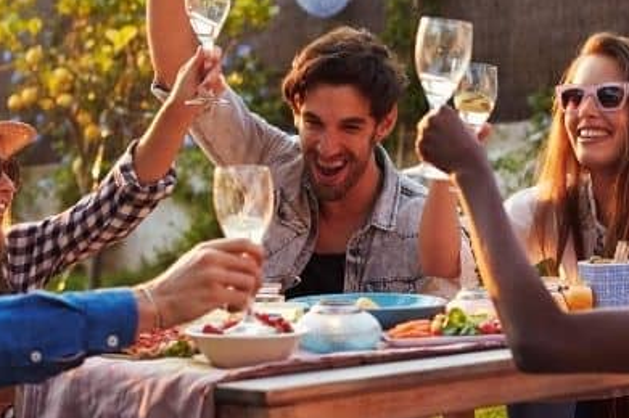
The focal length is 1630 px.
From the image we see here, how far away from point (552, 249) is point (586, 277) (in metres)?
0.87

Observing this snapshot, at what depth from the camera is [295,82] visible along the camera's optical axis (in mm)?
4308

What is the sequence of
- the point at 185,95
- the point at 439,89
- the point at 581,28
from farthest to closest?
the point at 581,28 > the point at 185,95 > the point at 439,89

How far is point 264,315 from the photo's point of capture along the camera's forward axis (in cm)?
287

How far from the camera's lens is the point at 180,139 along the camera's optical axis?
3694 millimetres

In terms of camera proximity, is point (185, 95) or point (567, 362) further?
point (185, 95)

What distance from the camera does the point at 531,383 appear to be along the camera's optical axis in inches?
114

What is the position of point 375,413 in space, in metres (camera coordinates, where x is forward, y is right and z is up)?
(2.63, 0.10, -0.33)

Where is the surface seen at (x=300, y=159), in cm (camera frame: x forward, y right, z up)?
(439, -4, 13)

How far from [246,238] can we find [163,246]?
30.1 feet

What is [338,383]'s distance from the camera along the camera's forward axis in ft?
8.38

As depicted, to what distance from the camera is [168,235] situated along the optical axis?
11.7 meters

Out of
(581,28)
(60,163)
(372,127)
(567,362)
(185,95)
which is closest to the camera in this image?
(567,362)

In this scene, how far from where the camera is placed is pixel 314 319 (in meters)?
2.91

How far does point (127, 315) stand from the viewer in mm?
2516

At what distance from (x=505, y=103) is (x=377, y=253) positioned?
613 cm

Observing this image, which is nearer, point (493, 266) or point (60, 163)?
point (493, 266)

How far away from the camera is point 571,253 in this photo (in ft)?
13.5

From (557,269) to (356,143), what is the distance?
63 centimetres

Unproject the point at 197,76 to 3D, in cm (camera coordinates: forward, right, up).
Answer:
(352, -25, 29)

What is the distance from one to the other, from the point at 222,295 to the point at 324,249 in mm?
1839

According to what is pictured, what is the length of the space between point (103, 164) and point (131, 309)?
8709 millimetres

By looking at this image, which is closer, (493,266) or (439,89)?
(493,266)
